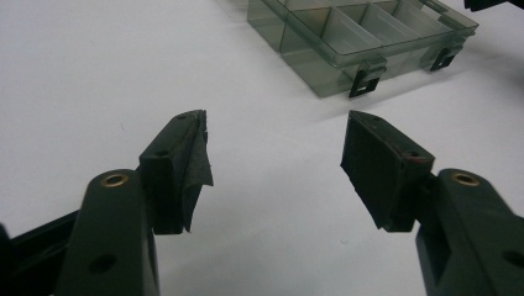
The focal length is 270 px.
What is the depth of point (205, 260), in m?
0.126
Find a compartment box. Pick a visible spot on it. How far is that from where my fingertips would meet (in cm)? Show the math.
Where the fingertips would meet: pixel (274, 136), depth ≈ 10.8 cm
Compartment box: pixel (350, 42), depth ≈ 22.7 cm
Ahead = object depth − fingertip depth = 22.7 − 10.8 = 11.9 cm
Right of the fingertips ≈ 7.0 cm
Down from the fingertips ≈ -8.5 cm
Total distance = √(ahead² + right² + down²) = √(11.9² + 7.0² + (-8.5)²) = 16.2 cm
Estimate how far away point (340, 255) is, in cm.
14.0
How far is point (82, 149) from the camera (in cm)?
14.9
